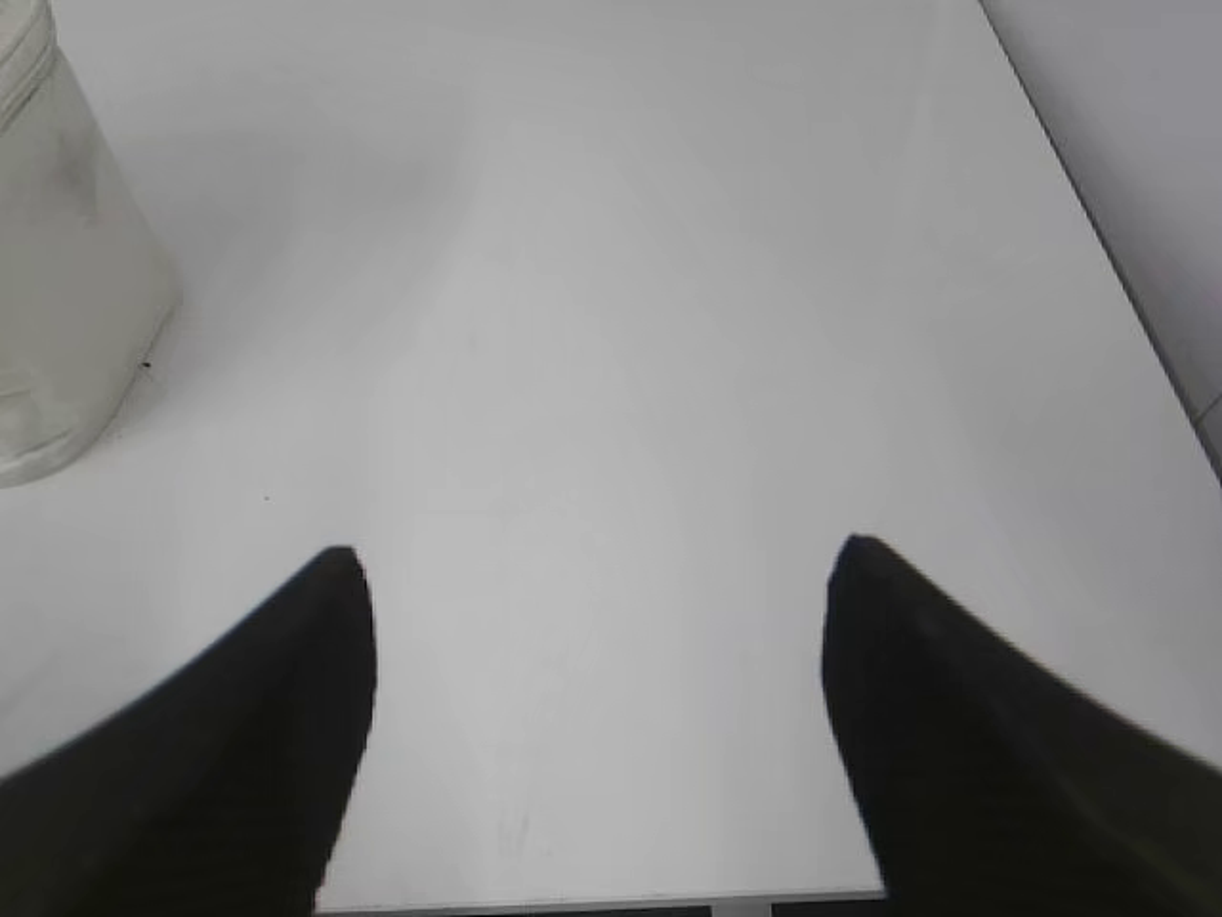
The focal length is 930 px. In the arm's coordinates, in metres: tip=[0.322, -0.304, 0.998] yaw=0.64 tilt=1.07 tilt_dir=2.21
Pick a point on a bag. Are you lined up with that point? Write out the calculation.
Bag: pixel (60, 289)
Spot straight below the gripper: (593, 906)
Gap right in the picture ≈ -0.181 m
Gap up in the picture ≈ 0.182 m
Picture right, in the arm's axes = (cos(yaw), sin(yaw)) = (cos(0.64), sin(0.64)) = (0.802, 0.597)
Picture up, in the arm's axes = (-sin(yaw), cos(yaw)) = (-0.597, 0.802)
Move = gap right × picture right + gap up × picture up = -0.181 × (0.802, 0.597) + 0.182 × (-0.597, 0.802) = (-0.254, 0.038) m
Goal = tip + move = (0.322, -0.304) + (-0.254, 0.038) = (0.068, -0.266) m
Distance to move = √((-0.254)² + 0.038²) = 0.257 m
Lined up (within 0.02 m)? 0.257 ≥ 0.02, so no
